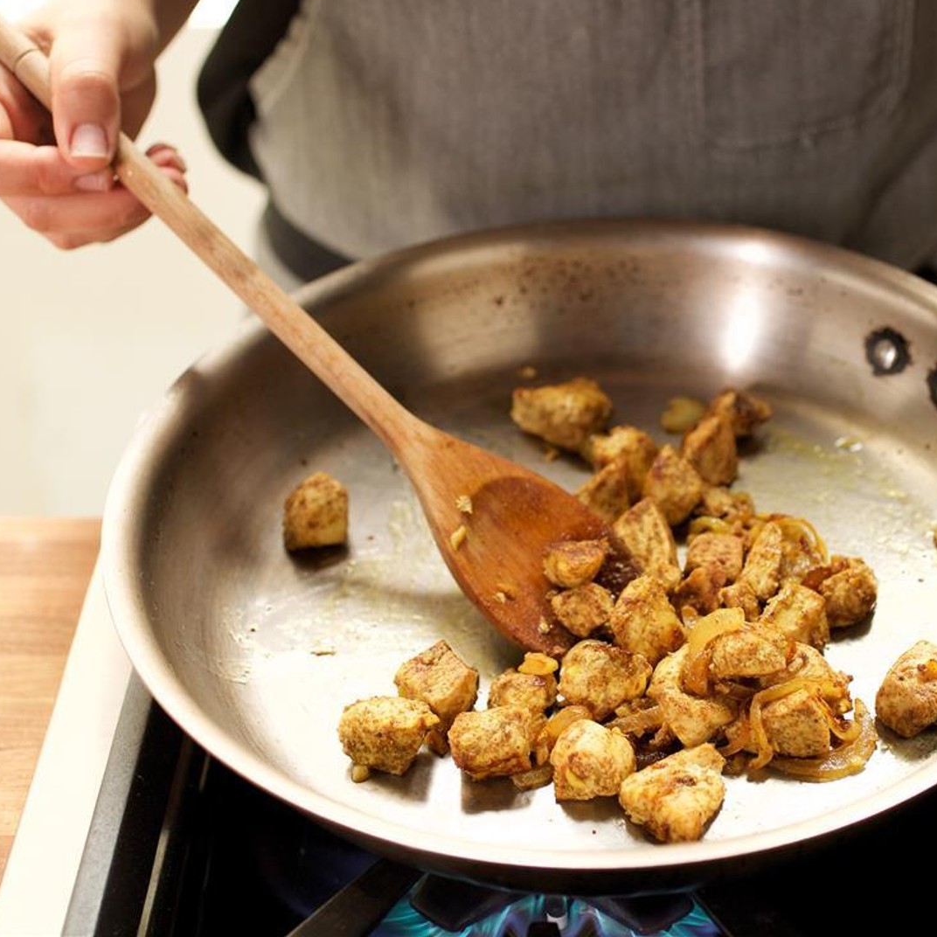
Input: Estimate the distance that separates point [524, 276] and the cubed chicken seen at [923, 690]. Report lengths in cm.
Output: About 23.6 centimeters, straight-line.
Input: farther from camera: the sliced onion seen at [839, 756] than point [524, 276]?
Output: no
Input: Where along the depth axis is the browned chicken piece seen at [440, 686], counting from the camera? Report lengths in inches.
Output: About 23.3 inches.
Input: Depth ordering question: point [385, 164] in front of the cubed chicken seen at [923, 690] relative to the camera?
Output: no
